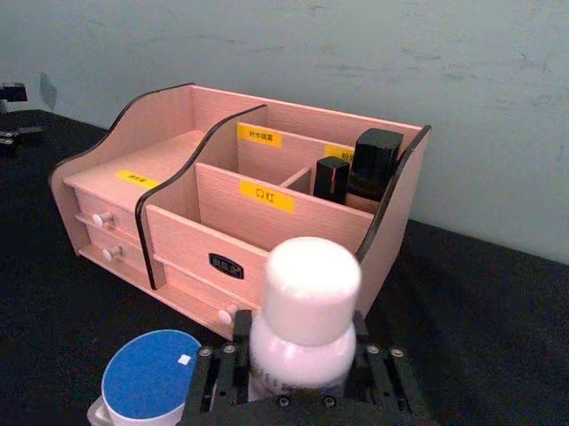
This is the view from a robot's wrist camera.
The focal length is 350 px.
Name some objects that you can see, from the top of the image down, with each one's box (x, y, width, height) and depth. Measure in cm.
pink wooden organizer: [50, 84, 380, 254], 30.3 cm
black cosmetic bottle: [348, 128, 55, 74], 23.1 cm

